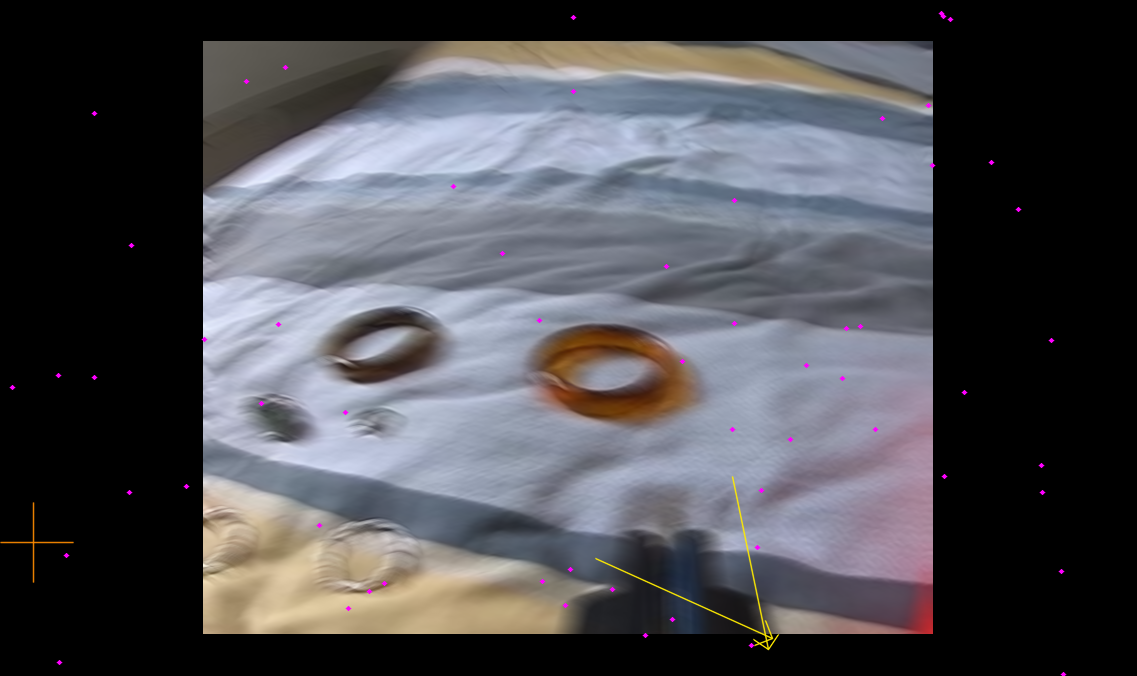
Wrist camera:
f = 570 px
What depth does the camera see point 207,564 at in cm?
22.8 cm
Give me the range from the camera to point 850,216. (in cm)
48.8 cm
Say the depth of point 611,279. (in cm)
40.3 cm
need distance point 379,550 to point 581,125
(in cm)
72.8 cm
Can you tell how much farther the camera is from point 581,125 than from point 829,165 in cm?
20.1 cm
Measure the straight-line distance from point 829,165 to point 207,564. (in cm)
71.5 cm
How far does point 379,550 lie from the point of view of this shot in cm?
23.1 cm
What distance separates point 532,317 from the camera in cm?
37.1 cm
